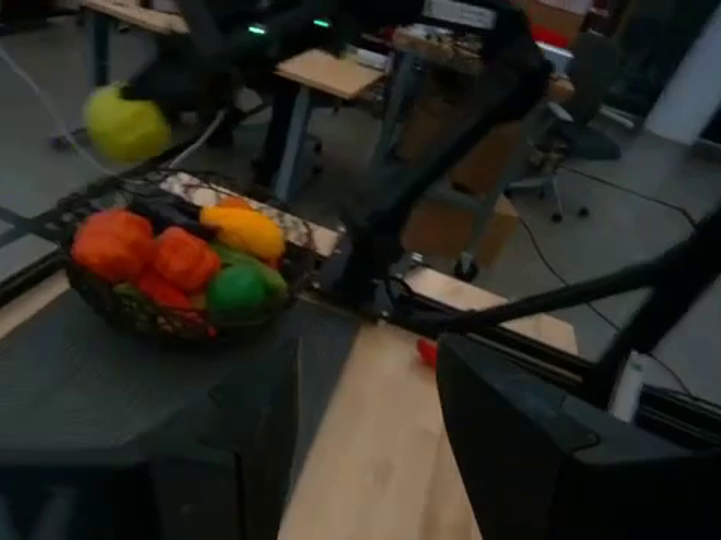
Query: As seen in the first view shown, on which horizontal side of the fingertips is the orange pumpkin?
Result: left
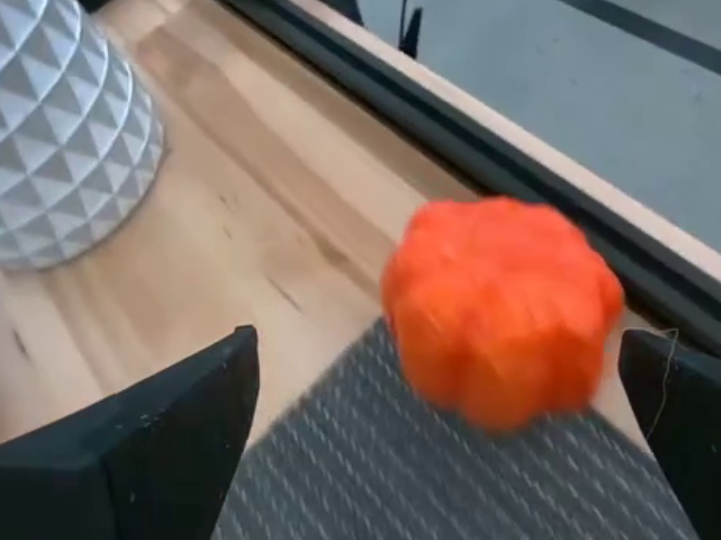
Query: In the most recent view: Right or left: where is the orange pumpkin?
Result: right
